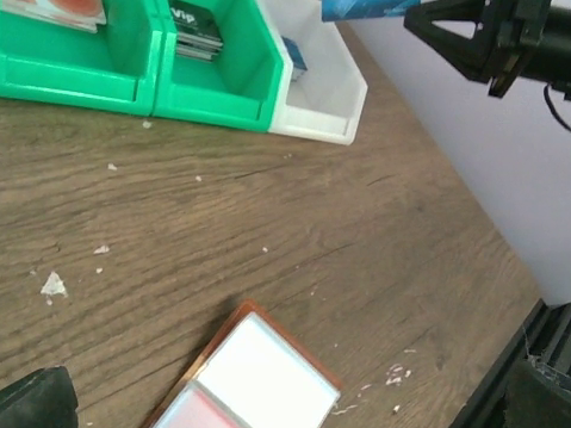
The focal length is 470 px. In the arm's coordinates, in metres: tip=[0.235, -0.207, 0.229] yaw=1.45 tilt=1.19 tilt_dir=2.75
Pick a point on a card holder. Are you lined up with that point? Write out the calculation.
Card holder: pixel (253, 401)
Going straight down, the gripper lands: below the image
Offset right in the image: about 0.103 m
Offset up in the image: about 0.072 m
Image right, in the arm's axes = (cos(yaw), sin(yaw)) = (cos(1.45), sin(1.45)) = (0.121, 0.993)
Image up, in the arm's axes = (-sin(yaw), cos(yaw)) = (-0.993, 0.121)
Move = offset right * image right + offset up * image up = 0.103 * (0.121, 0.993) + 0.072 * (-0.993, 0.121) = (-0.059, 0.111) m
New position = tip + move = (0.235, -0.207) + (-0.059, 0.111) = (0.176, -0.096) m
Length of the move = sqrt((-0.059)^2 + 0.111^2) = 0.126 m
Lined up (within 0.02 m)? 0.126 >= 0.02, so no
